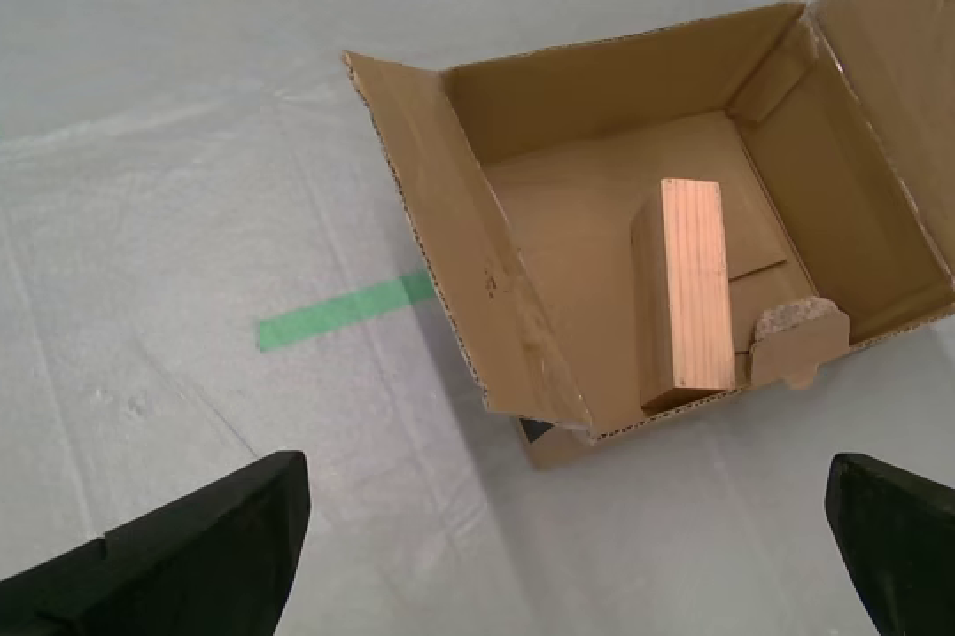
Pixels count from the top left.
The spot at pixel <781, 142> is 3.9 centimeters above the work surface.
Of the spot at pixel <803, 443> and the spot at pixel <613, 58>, the spot at pixel <803, 443> is lower.
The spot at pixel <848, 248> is 4.5 centimeters above the work surface.
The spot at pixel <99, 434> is 0.0 centimeters above the work surface.
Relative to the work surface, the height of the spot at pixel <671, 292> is 6.4 centimeters.
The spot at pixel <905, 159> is 10.8 centimeters above the work surface.
